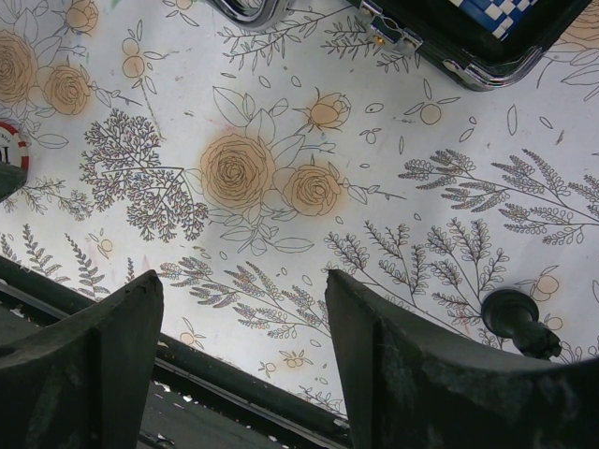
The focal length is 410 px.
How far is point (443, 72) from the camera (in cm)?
17.5
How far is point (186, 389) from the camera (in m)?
0.252
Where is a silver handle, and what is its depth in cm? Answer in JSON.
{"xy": [249, 18], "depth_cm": 18.9}
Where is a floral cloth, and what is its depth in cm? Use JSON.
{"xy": [255, 159], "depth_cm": 21.0}
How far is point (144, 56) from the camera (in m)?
0.211
